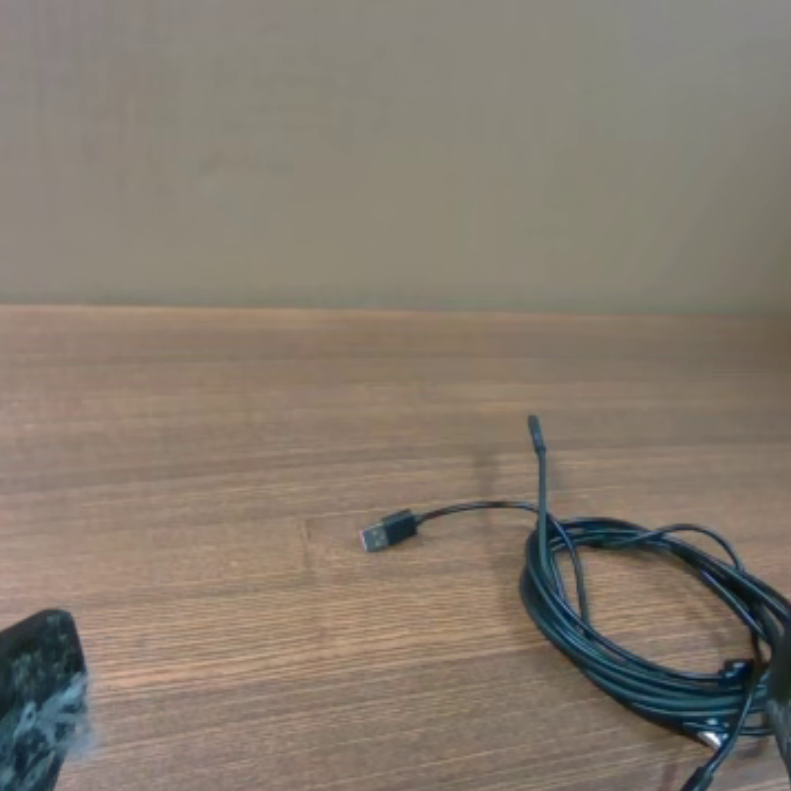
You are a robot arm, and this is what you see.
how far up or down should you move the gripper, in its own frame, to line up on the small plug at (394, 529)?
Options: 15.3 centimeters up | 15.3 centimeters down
15.3 centimeters down
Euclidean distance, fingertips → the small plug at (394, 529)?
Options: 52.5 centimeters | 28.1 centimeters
28.1 centimeters
